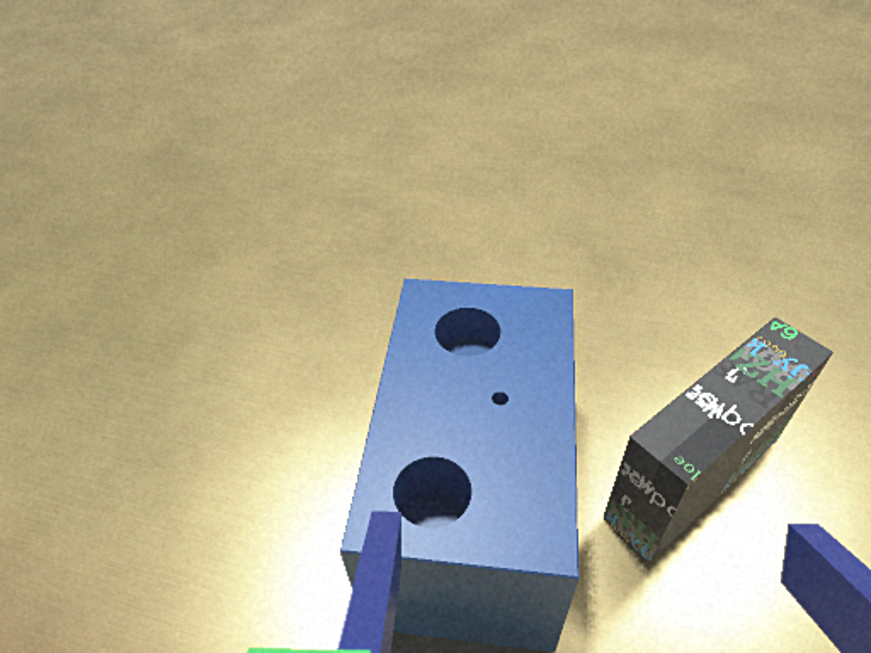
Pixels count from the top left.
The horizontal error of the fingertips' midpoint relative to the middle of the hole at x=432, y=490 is 5.0 centimeters.
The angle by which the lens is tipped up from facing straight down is 43 degrees.
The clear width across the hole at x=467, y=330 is 2.4 centimeters.
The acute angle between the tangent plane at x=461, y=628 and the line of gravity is 0 degrees.
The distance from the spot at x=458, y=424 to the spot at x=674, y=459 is 6.7 centimeters.
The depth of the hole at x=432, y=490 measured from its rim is 2.3 centimeters.
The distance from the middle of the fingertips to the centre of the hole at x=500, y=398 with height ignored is 7.1 centimeters.
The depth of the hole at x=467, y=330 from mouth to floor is 1.6 centimeters.
